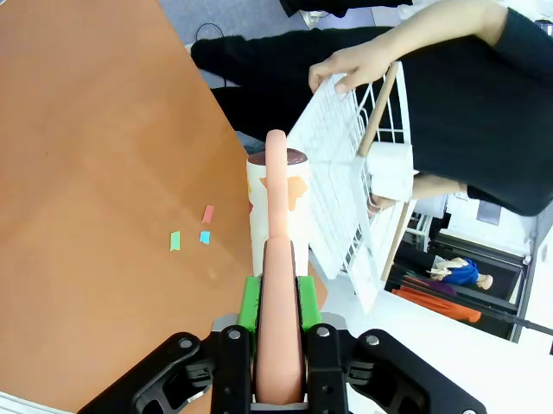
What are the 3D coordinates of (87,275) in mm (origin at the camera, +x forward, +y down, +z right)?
(384, 91, -267)

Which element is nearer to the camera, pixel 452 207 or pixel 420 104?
pixel 420 104

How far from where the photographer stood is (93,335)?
0.41m

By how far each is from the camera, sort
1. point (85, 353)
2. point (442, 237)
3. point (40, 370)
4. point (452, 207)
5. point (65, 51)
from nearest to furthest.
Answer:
point (65, 51), point (40, 370), point (85, 353), point (452, 207), point (442, 237)

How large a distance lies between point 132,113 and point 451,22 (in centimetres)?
50.8

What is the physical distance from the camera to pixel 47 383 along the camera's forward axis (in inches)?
13.30

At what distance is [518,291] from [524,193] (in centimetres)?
514.8

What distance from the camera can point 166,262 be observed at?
49.7 cm

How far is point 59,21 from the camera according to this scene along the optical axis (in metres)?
0.26

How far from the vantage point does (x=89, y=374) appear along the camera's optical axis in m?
0.40

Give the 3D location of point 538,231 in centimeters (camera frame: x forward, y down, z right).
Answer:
(389.1, 32.8, 439.1)

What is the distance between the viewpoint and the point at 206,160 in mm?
518

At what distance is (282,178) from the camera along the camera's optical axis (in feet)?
0.51

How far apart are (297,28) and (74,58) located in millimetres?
1851

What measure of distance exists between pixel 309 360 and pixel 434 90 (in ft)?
1.89

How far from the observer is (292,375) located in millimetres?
97

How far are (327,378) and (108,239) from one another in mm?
409

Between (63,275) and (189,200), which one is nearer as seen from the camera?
(63,275)

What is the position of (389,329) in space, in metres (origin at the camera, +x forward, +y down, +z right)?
(1.576, 0.649, 0.630)

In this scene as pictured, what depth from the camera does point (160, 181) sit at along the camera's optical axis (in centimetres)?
45.4

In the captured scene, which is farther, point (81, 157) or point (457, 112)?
point (457, 112)

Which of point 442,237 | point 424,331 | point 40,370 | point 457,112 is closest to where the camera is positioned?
point 40,370

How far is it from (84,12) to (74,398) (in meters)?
0.58
